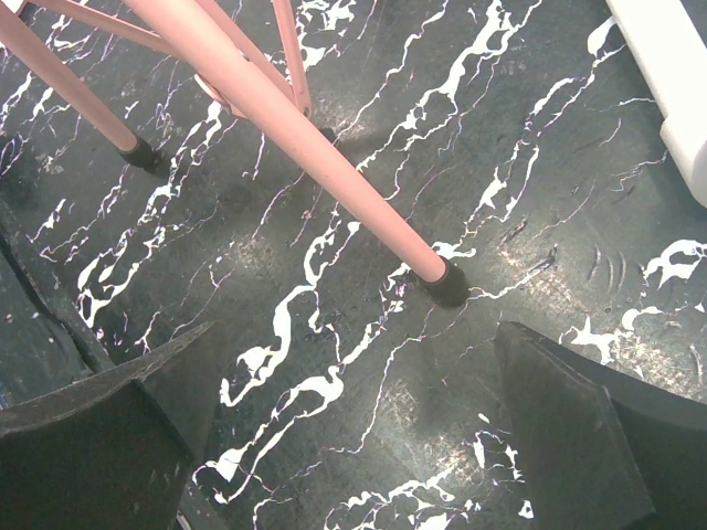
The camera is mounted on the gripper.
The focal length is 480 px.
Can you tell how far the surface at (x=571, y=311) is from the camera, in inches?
8.9 inches
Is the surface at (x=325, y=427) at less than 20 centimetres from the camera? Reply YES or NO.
NO
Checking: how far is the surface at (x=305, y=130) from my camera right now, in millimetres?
154 millimetres
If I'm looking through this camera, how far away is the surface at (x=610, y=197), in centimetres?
23.0 centimetres
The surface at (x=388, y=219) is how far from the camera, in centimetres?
19.0 centimetres
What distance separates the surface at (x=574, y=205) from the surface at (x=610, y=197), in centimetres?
1.7 centimetres
